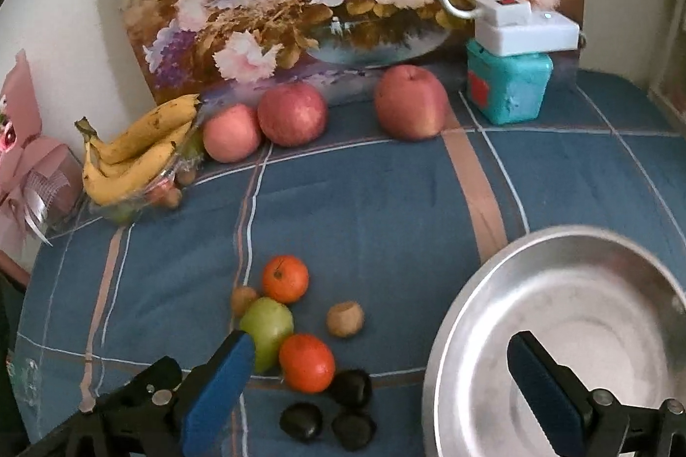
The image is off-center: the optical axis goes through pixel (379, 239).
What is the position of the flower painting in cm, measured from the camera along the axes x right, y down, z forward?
(-2.7, -26.2, 24.7)
